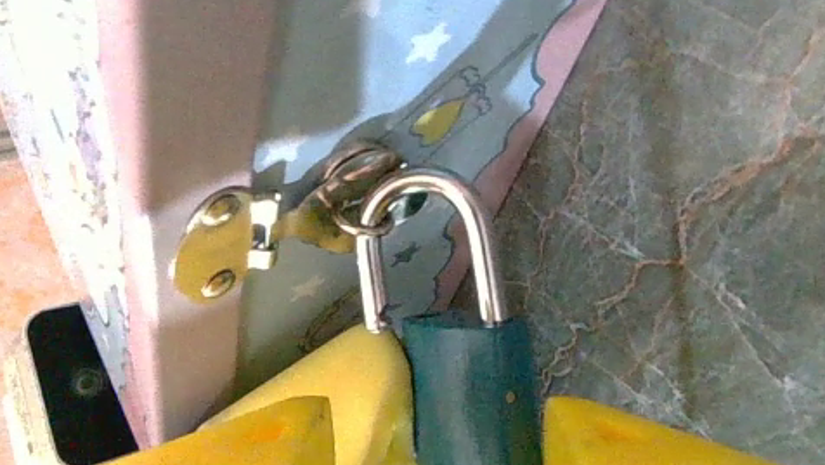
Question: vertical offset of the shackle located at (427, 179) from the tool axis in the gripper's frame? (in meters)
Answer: up 0.029 m

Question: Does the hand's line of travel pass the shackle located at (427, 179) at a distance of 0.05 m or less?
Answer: yes

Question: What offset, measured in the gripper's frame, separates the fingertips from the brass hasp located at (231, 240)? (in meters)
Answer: left 0.028 m, up 0.024 m and forward 0.011 m

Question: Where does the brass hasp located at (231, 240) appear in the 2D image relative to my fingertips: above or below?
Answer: above

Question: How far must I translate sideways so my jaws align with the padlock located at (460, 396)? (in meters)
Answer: right 0.003 m

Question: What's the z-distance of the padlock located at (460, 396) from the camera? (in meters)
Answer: about 0.100 m

